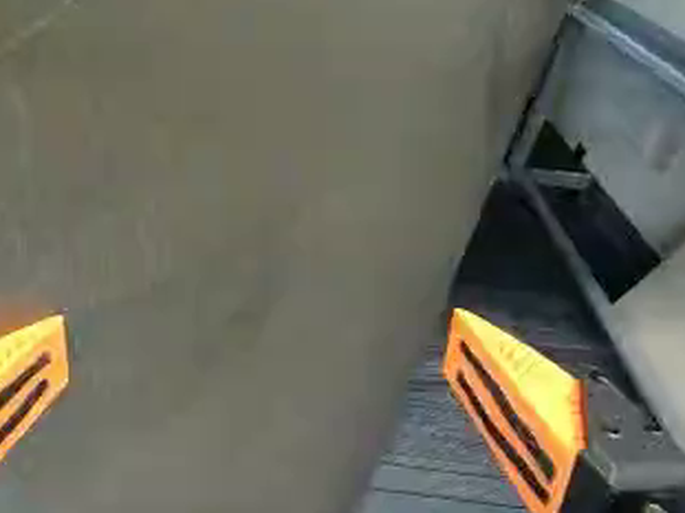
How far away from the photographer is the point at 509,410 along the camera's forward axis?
15.6 centimetres

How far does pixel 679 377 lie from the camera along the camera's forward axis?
1.356 metres

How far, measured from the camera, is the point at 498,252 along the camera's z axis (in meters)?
1.765

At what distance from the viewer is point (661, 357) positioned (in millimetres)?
1406

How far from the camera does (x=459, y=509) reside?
1124 mm

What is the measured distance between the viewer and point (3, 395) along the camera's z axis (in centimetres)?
14.0

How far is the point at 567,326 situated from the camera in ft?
5.142
